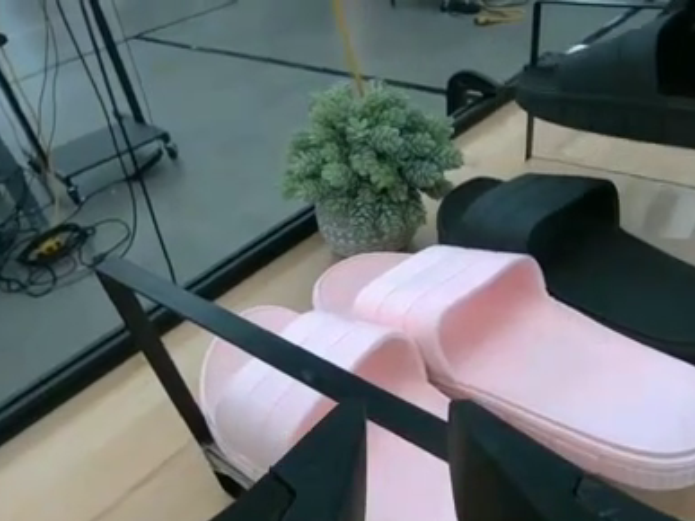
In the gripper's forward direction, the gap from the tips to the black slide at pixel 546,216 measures 26.9 centimeters.
